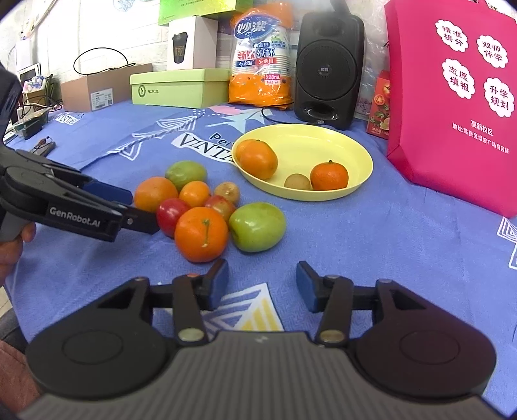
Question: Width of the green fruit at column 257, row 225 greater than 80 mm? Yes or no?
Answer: No

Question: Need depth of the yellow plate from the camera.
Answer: 350 mm

